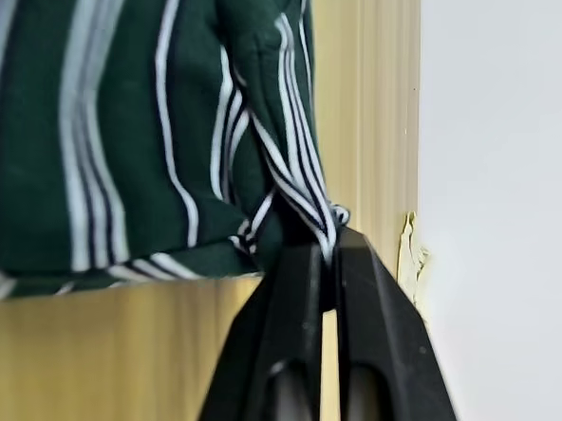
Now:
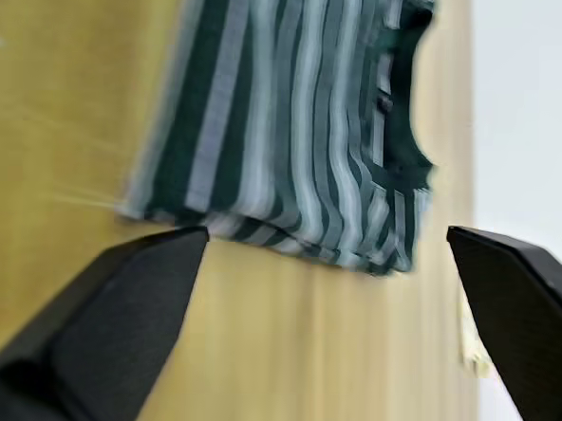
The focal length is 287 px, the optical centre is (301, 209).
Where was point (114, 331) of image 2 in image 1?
on the gripper
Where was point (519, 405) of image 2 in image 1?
on the gripper
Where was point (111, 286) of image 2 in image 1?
on the gripper
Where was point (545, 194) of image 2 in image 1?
[471, 161]
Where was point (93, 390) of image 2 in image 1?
on the gripper
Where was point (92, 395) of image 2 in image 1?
on the gripper
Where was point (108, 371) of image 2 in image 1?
on the gripper
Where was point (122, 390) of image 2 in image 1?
on the gripper
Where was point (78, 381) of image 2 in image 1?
on the gripper
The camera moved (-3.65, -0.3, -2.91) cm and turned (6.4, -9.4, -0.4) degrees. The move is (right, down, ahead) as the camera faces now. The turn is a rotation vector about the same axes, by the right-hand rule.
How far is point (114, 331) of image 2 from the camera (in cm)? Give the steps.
Same point in image 1: it moves with the camera, so can't triangulate
Estimated depth ~ 5.5 cm
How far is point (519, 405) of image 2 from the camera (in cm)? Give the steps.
Same point in image 1: it moves with the camera, so can't triangulate
Estimated depth ~ 6.3 cm
